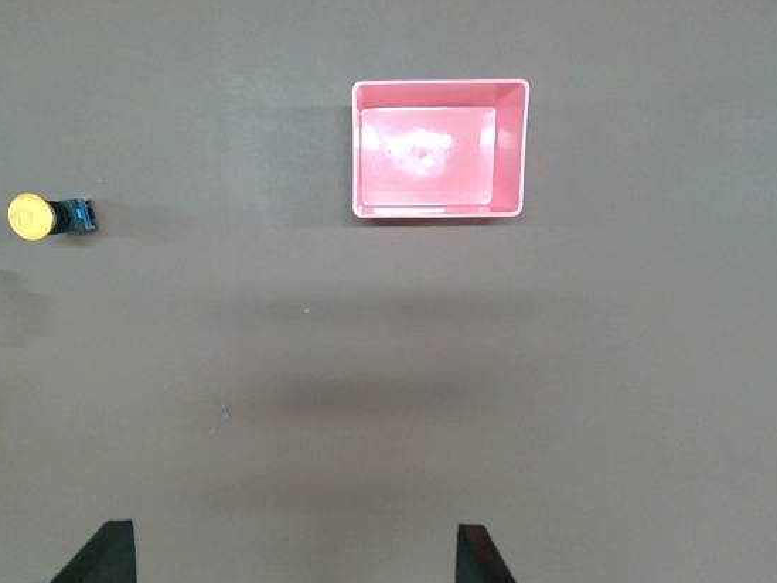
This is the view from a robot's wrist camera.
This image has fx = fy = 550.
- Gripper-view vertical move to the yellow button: up
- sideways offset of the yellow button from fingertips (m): left by 0.247
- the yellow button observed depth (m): 0.461
